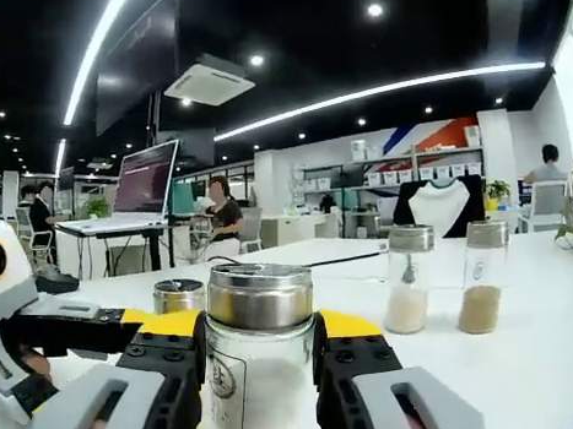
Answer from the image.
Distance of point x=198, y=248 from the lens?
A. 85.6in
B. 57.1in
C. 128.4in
A. 85.6in
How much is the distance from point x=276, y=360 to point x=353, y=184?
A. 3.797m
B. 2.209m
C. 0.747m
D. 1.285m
A. 3.797m
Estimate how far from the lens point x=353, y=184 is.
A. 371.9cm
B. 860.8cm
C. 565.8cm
A. 371.9cm
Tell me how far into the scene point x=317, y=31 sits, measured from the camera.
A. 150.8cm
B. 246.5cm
B. 246.5cm
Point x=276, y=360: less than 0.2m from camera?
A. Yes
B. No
A. Yes
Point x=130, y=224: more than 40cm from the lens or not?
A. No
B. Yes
B. Yes
